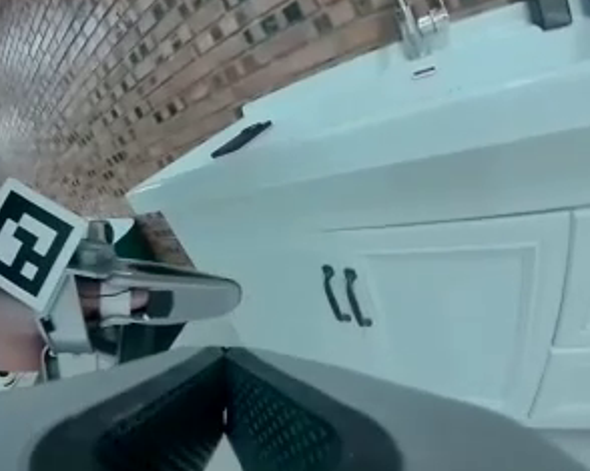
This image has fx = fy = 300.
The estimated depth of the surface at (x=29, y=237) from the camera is 139 millimetres.
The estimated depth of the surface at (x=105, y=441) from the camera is 49 millimetres.
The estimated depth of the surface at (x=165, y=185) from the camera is 442 millimetres.
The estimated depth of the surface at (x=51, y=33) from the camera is 963 millimetres.
